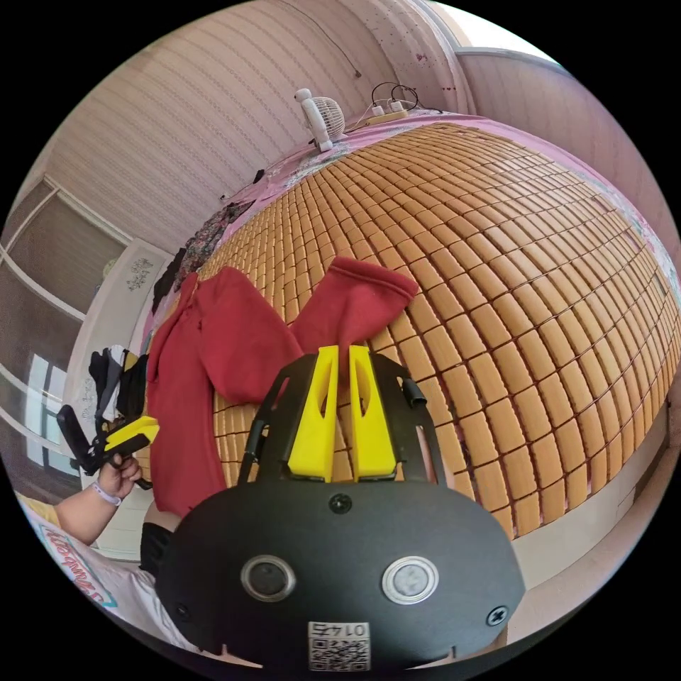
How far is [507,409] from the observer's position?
0.124 metres

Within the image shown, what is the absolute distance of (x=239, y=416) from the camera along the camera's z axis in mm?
281

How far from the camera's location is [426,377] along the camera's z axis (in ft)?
0.557

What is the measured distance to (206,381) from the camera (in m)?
0.341

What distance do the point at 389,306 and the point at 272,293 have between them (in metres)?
0.236

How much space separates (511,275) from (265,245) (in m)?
0.511

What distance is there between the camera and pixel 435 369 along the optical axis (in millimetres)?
169

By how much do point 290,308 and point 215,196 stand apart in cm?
198.4

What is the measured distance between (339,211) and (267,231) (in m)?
0.255

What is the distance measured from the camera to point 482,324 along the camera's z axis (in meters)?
0.158

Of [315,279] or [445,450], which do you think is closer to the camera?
[445,450]

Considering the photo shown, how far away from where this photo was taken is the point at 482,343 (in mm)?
153

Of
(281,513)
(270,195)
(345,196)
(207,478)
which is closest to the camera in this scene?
(281,513)

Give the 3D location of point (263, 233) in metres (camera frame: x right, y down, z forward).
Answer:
(-0.223, -0.327, 0.498)

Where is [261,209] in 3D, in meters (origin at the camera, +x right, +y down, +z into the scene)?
(-0.312, -0.540, 0.640)

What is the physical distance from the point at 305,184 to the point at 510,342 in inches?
27.64

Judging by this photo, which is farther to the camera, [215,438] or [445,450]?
[215,438]

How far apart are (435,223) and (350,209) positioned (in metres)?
0.184

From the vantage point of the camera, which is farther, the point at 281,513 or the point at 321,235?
the point at 321,235

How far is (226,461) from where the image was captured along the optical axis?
0.265 meters

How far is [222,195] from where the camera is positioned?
1323 millimetres

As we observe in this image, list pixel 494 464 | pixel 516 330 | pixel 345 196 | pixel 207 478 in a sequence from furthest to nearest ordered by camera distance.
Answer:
pixel 345 196 > pixel 207 478 > pixel 516 330 > pixel 494 464

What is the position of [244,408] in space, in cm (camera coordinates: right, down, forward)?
(-15.0, 9.5, 28.2)
